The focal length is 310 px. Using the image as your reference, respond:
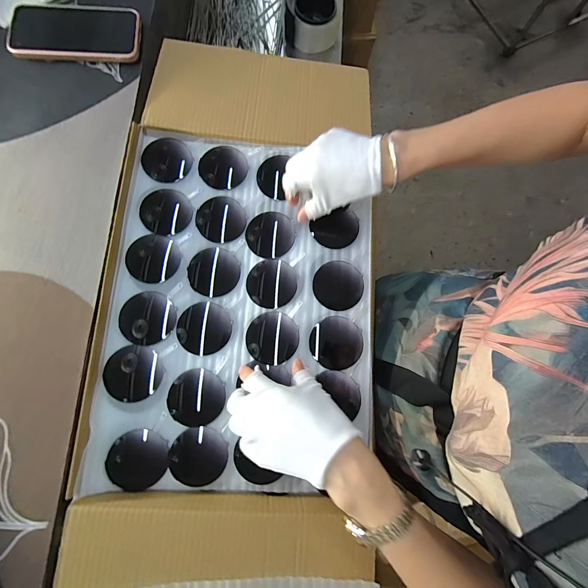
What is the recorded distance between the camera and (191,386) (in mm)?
460

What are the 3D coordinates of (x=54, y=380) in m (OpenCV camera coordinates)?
(-0.270, 0.098, 0.352)

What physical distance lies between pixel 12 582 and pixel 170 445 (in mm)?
186

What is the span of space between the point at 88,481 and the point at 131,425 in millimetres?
67

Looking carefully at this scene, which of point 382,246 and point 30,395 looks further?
point 382,246

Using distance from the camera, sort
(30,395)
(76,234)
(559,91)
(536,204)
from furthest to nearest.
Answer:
(536,204)
(76,234)
(30,395)
(559,91)

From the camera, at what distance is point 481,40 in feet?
5.135

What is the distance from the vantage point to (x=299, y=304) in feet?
1.273

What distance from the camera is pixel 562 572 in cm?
14.4

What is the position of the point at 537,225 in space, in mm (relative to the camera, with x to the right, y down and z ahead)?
(1057, -299, 1357)

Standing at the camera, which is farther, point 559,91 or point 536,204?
point 536,204

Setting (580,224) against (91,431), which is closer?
(580,224)

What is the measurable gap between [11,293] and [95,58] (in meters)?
0.326

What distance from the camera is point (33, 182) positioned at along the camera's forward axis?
1.278 ft

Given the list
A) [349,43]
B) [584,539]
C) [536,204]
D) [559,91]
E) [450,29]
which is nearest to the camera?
[584,539]

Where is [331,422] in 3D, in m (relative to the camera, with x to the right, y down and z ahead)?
(0.033, 0.115, 0.280)

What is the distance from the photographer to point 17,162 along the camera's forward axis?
1.284ft

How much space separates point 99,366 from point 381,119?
1.582 m

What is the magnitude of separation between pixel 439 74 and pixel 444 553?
1.899 meters

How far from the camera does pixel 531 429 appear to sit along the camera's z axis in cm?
16.7

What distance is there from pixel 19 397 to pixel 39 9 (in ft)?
1.677

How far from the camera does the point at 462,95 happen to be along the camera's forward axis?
1.493m

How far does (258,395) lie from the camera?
30.8cm
